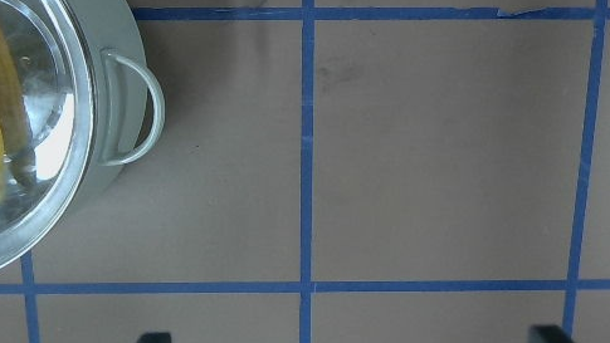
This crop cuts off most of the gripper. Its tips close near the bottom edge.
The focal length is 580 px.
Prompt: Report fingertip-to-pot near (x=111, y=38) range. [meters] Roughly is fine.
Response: About 0.28 m from the pot near (x=111, y=38).

